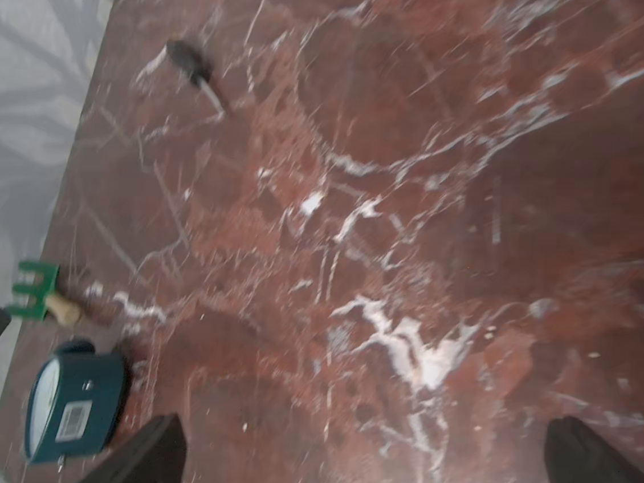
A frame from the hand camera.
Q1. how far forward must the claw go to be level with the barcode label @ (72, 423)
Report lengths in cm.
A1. 16.0 centimetres

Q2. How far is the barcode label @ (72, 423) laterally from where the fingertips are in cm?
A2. left: 25.6 centimetres

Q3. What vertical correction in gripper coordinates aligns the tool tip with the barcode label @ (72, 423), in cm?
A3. down: 21.8 centimetres

